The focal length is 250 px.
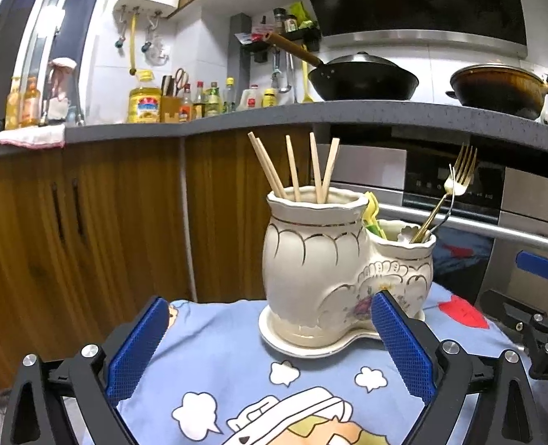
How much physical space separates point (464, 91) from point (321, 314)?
0.680 m

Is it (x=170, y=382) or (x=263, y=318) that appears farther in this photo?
(x=263, y=318)

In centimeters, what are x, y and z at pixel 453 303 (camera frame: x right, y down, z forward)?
(25.8, 11.4, 28.2)

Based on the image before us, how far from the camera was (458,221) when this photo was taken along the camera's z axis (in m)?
0.324

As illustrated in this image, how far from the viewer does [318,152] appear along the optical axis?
19.85 inches

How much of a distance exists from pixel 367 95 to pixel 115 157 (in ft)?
2.405

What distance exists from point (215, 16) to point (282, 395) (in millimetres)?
1577

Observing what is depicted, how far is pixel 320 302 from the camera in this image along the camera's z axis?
18.4 centimetres

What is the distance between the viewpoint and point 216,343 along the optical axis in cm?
22.8

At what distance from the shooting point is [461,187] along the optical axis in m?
0.211

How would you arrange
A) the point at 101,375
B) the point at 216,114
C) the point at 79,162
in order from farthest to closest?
the point at 216,114, the point at 79,162, the point at 101,375

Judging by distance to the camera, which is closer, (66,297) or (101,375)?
(101,375)

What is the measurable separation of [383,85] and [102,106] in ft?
3.873

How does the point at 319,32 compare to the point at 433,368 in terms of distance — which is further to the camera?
the point at 319,32

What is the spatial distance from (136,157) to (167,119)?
0.518 m

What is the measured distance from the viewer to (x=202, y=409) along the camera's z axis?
15.1 centimetres

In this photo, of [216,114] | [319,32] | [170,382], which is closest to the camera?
[170,382]

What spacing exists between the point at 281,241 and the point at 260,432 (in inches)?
5.91

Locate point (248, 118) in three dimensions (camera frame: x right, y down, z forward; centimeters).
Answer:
(-6.0, -24.6, 55.8)

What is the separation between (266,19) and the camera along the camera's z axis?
1039 mm

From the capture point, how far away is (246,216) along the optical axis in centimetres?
66.7

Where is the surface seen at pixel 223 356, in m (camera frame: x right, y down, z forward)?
(-0.048, 0.127, 0.213)

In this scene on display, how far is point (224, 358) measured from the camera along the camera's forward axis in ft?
0.692
